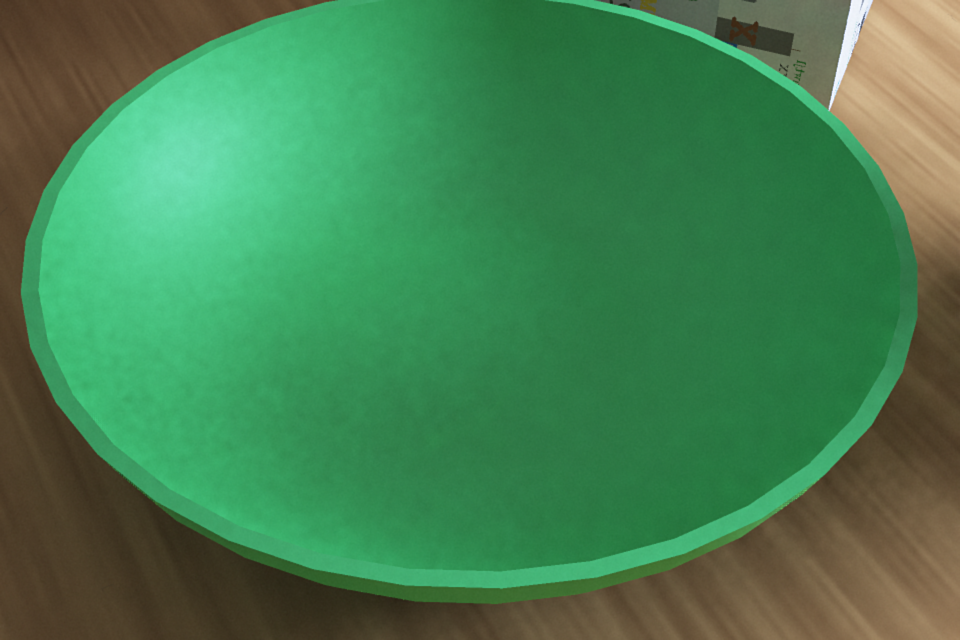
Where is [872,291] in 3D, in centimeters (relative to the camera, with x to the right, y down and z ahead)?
(7.2, -0.5, 28.1)

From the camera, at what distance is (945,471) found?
0.289 m

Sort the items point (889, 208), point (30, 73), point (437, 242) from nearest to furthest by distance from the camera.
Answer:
point (889, 208)
point (437, 242)
point (30, 73)

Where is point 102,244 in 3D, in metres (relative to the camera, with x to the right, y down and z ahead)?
(-0.072, -0.014, 0.294)

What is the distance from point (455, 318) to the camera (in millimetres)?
311

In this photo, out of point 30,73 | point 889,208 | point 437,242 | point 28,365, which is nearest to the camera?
point 889,208

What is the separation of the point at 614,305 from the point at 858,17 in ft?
0.373

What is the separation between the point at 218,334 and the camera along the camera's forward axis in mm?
302

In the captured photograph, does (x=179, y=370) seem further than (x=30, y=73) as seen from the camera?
No

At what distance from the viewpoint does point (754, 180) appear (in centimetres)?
31.7

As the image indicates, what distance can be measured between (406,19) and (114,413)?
11.8 cm

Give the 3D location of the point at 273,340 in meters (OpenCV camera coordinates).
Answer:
(-0.041, 0.004, 0.306)

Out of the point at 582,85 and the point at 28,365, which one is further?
the point at 582,85

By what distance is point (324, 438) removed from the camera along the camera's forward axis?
0.288m

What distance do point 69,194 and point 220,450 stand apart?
0.057 m

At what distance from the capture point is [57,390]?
250 mm

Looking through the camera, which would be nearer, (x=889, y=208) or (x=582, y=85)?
(x=889, y=208)

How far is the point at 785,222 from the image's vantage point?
0.308 metres

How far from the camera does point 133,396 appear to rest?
275 mm

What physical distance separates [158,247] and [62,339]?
4.4 cm

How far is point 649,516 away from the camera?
26.8 centimetres

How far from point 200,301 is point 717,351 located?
0.103 m

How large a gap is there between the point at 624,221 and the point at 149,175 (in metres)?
0.099
